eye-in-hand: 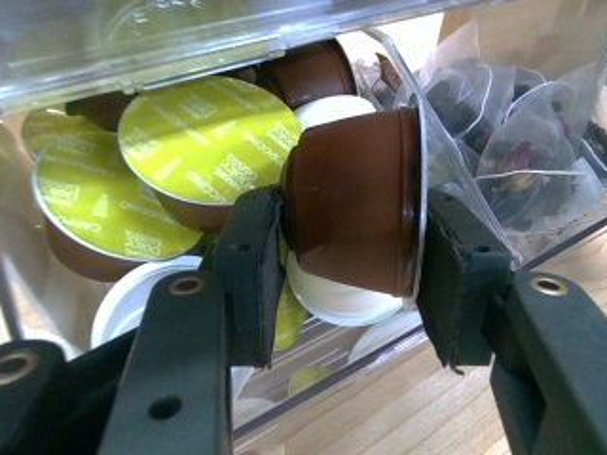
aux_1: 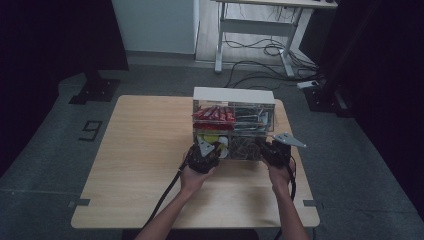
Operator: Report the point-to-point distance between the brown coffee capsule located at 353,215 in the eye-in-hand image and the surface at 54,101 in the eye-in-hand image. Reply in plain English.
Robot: Straight-line distance, the brown coffee capsule located at 353,215 in the eye-in-hand image to the surface at 54,101 in the eye-in-hand image: 2.9 inches.
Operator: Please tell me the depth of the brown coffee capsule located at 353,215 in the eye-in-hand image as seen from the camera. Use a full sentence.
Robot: The depth of the brown coffee capsule located at 353,215 in the eye-in-hand image is 3.6 inches.
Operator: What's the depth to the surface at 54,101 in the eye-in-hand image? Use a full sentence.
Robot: The surface at 54,101 in the eye-in-hand image lies at roughly 3.8 inches from the camera.
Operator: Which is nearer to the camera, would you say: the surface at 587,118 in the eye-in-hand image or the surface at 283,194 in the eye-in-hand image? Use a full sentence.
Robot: In the comparison between the surface at 587,118 in the eye-in-hand image and the surface at 283,194 in the eye-in-hand image, the closer to the camera is the surface at 283,194 in the eye-in-hand image.
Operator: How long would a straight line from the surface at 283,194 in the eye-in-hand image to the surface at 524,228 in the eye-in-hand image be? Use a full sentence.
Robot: The vector from the surface at 283,194 in the eye-in-hand image to the surface at 524,228 in the eye-in-hand image has a length of 4.2 inches.
